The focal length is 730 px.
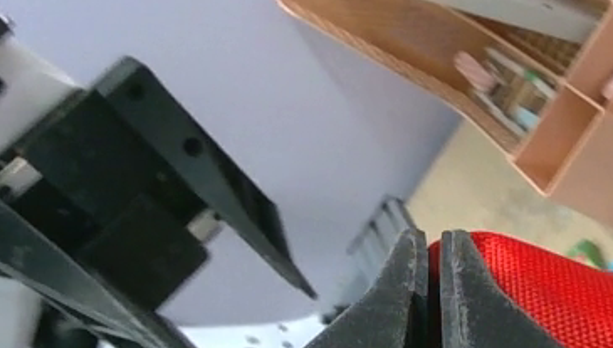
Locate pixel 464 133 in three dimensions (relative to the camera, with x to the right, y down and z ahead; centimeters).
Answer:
(18.9, -4.8, 85.6)

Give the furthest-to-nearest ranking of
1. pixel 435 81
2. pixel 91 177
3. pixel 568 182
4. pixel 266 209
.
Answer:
pixel 435 81
pixel 568 182
pixel 266 209
pixel 91 177

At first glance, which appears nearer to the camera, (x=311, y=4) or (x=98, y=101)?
(x=98, y=101)

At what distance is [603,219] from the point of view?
588 millimetres

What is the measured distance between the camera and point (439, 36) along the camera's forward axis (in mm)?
815

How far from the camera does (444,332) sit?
0.088 metres

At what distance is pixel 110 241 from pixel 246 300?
0.652 meters

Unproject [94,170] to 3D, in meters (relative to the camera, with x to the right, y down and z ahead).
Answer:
(-0.088, -0.002, 0.333)

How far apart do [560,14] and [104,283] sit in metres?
0.434

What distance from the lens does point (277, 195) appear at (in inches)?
35.97

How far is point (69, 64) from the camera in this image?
790 millimetres

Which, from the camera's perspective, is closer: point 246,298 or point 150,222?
point 150,222

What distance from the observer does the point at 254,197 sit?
0.349 m

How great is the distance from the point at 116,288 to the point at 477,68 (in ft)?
1.806

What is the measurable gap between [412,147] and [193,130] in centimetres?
61.2

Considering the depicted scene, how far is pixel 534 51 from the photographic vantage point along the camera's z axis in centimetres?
77.6

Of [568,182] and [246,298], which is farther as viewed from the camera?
[246,298]

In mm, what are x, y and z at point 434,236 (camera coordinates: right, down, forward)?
(149, 72, 838)

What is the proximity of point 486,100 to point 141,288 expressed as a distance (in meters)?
0.538

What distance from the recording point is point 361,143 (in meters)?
0.895

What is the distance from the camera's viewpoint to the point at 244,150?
875mm

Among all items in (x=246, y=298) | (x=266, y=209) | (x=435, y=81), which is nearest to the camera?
(x=266, y=209)

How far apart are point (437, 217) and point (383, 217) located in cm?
10.7
